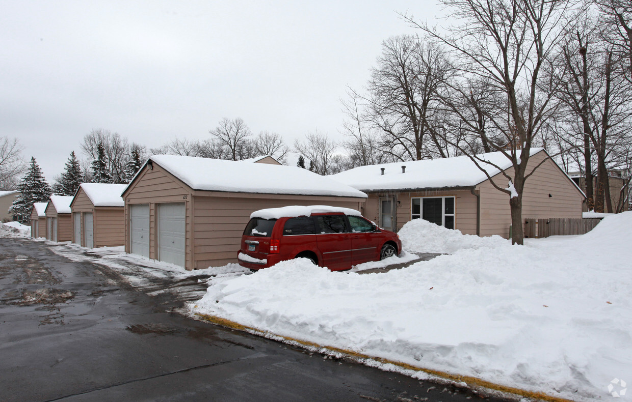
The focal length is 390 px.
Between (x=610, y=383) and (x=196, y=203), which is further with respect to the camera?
(x=196, y=203)

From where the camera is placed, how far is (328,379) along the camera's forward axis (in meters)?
4.12

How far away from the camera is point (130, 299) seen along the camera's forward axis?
8.11 metres

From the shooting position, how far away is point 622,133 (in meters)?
20.4

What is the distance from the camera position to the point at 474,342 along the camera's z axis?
14.1ft

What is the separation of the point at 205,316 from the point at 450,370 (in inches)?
166

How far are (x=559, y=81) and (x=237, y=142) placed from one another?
49852 mm

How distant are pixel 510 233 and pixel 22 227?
5071 centimetres

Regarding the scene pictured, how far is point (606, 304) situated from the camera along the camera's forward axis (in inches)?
211

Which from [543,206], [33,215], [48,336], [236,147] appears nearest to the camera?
[48,336]

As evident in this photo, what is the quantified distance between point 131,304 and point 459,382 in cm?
638

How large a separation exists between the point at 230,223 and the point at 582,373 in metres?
9.73

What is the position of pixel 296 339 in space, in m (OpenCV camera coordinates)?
(-0.26, 1.89, 5.30)

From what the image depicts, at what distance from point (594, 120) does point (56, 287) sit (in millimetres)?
23424

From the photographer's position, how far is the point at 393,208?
62.4 ft

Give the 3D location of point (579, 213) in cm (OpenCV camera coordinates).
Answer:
(1606, 79, 2361)

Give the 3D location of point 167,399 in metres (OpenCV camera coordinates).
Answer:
(-1.41, 1.89, 3.69)

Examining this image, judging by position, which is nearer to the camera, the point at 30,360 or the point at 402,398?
the point at 402,398

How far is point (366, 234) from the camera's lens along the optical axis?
35.9ft

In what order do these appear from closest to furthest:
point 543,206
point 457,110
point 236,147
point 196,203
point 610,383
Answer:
point 610,383 < point 196,203 < point 457,110 < point 543,206 < point 236,147

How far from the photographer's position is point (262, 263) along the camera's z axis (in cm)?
898

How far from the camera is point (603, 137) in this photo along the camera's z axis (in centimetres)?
2277

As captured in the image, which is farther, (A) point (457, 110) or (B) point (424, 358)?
(A) point (457, 110)
